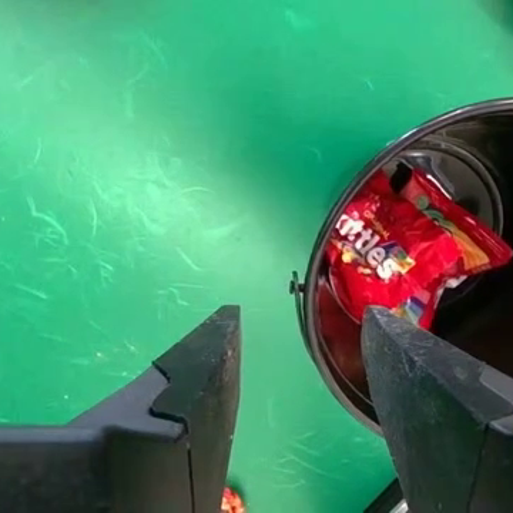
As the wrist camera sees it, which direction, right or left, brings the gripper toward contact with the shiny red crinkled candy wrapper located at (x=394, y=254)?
Right.

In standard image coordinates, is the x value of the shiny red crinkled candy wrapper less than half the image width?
No.

